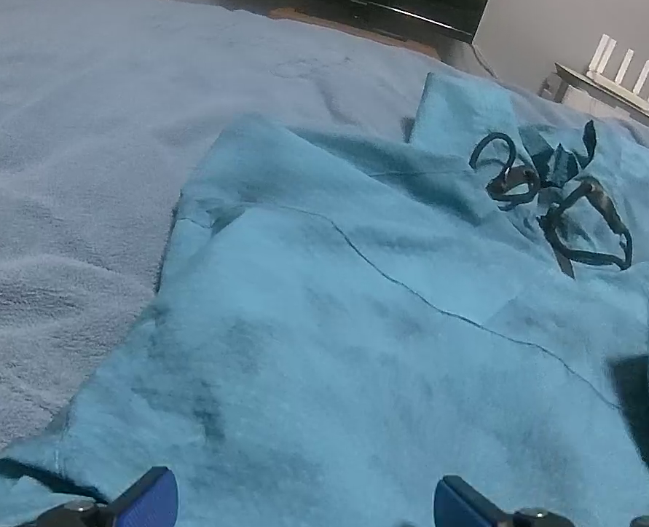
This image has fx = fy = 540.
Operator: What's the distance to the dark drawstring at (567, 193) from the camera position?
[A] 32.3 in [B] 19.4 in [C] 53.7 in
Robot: [B]
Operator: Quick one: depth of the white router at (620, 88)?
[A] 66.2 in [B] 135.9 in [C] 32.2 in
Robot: [A]
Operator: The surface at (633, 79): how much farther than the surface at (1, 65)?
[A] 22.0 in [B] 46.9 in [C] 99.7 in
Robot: [B]
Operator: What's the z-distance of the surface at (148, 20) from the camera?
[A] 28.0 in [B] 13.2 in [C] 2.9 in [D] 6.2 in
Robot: [A]
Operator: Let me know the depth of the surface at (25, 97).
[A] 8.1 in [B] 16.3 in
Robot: [B]
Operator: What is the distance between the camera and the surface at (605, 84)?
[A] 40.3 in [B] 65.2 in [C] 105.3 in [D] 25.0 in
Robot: [B]
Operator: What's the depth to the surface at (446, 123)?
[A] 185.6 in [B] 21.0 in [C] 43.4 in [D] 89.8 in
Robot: [B]
